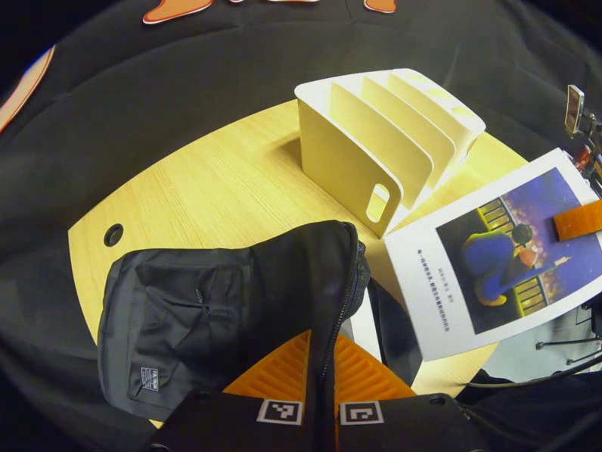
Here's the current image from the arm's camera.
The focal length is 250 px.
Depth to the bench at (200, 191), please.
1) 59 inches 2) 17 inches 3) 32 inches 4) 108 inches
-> 2
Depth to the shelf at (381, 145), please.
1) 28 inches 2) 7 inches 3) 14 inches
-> 3
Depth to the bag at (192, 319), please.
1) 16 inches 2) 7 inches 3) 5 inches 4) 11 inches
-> 4
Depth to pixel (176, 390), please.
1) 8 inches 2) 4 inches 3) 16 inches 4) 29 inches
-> 1
